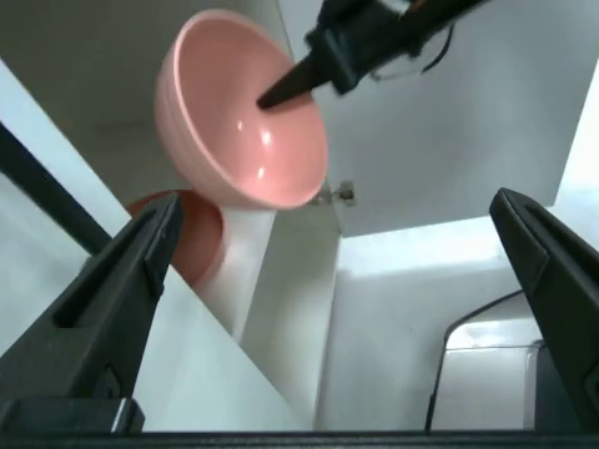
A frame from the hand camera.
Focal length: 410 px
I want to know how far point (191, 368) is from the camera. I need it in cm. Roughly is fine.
Depth: 17 cm.
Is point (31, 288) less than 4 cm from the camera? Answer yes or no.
no
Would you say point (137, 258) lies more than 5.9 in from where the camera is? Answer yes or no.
no
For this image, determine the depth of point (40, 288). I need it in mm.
It's roughly 102 mm from the lens.
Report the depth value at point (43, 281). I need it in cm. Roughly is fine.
10 cm, roughly.
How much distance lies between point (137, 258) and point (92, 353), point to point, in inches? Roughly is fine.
approx 1 in
